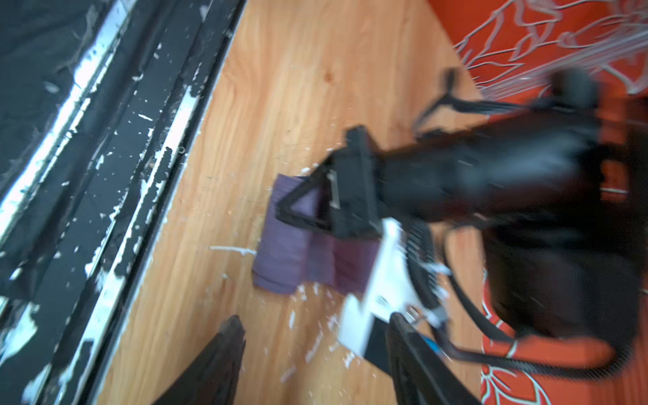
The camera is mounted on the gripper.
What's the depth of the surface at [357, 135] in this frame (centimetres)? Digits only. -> 14.0
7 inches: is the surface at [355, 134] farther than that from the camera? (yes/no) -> no
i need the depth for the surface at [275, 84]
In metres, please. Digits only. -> 0.242
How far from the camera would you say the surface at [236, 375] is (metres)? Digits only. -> 0.086
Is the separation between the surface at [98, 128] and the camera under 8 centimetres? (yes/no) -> no
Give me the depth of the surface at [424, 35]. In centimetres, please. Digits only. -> 47.7
